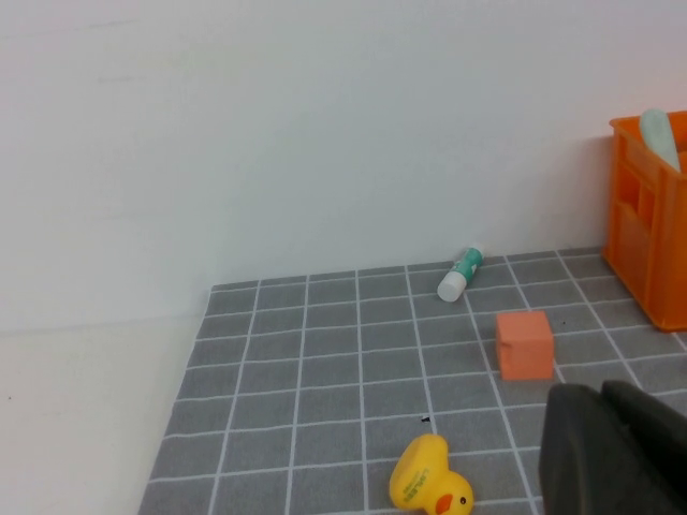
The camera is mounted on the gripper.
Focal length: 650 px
Say the depth of point 122,46. Tell me briefly. Depth: 56.6 centimeters.
How far do you reckon point 541,172 is from the rubber duck @ 429,479? Answer in a sentence. My estimate is 35.0 centimeters.
Is the rubber duck @ 429,479 more in the foreground than point 541,172? Yes or no? Yes.
From where the camera is, is point 315,155 the more distant one compared to point 673,438? Yes or no? Yes.
Depth reading at point 45,140? Answer in a sentence. It's 60.6 centimeters away.
camera to point 298,191 distance pls
Answer in a sentence. The camera is 62.6 centimeters from point 298,191.
